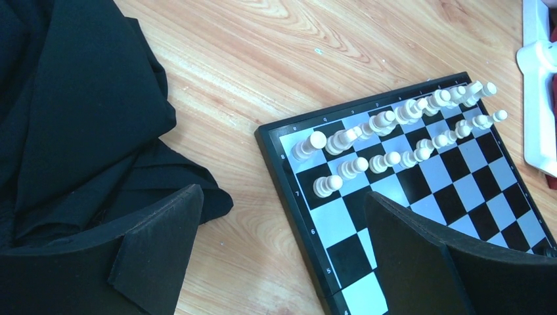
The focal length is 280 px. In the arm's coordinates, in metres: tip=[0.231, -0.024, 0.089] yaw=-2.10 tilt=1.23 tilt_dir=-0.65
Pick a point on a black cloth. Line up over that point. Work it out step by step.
Black cloth: pixel (89, 167)
Spot straight below the gripper: (248, 215)
Gap right in the image ≈ -0.103 m
Gap up in the image ≈ 0.016 m
Image right, in the arm's axes = (cos(yaw), sin(yaw)) = (cos(-2.10), sin(-2.10)) = (-0.505, -0.863)
Image up, in the arm's axes = (-sin(yaw), cos(yaw)) = (0.863, -0.505)
Move = gap right × image right + gap up × image up = -0.103 × (-0.505, -0.863) + 0.016 × (0.863, -0.505) = (0.066, 0.081) m
Goal = tip + move = (0.231, -0.024) + (0.066, 0.081) = (0.297, 0.057) m
Length of the move = √(0.066² + 0.081²) = 0.104 m
Lined up before the move (within 0.02 m)? 0.104 ≥ 0.02, so no
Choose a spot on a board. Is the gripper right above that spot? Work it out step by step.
Board: pixel (463, 188)
Spot straight below the gripper: (248, 215)
Gap right in the image ≈ 0.214 m
Gap up in the image ≈ 0.037 m
Image right, in the arm's axes = (cos(yaw), sin(yaw)) = (cos(-2.10), sin(-2.10)) = (-0.505, -0.863)
Image up, in the arm's axes = (-sin(yaw), cos(yaw)) = (0.863, -0.505)
Move = gap right × image right + gap up × image up = 0.214 × (-0.505, -0.863) + 0.037 × (0.863, -0.505) = (-0.076, -0.203) m
Goal = tip + move = (0.231, -0.024) + (-0.076, -0.203) = (0.155, -0.227) m
Length of the move = √((-0.076)² + (-0.203)²) = 0.217 m
Lined up (within 0.02 m)? 0.217 ≥ 0.02, so no
